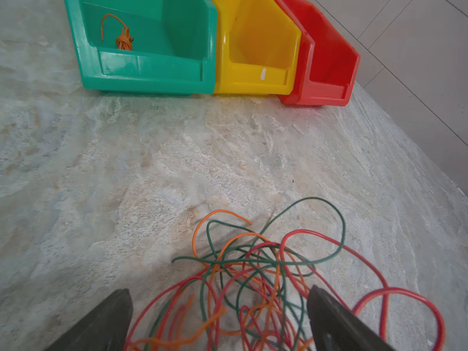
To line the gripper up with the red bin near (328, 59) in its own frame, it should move 17.9 centimetres to the right and 11.4 centimetres up.
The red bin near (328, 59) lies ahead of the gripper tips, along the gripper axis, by 31.3 centimetres.
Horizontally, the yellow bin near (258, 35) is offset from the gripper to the right.
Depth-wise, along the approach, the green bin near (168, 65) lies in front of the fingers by 14.7 centimetres.
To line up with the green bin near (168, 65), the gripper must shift left.
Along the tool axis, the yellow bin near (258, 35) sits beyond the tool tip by 28.9 centimetres.
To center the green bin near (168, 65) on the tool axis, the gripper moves 4.8 centimetres to the left and 9.8 centimetres up.
